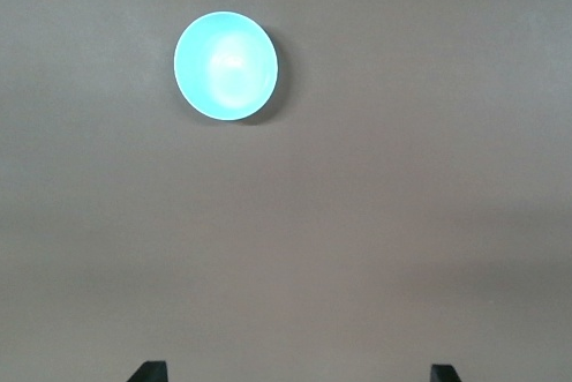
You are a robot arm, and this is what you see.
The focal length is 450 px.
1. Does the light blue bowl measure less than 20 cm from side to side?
yep
